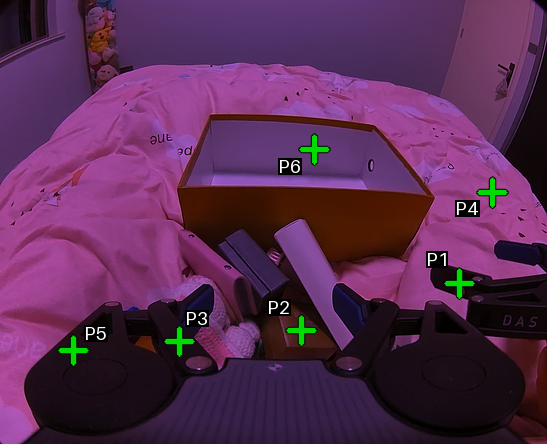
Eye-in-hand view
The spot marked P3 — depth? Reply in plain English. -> 7.0 cm or so.
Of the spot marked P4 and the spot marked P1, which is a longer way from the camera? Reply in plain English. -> The spot marked P4.
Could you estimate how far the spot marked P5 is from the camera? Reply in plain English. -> Maybe 5.1 cm.
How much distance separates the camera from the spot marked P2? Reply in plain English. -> Roughly 21.9 cm.
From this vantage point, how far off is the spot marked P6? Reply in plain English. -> I'd say 44.0 cm.
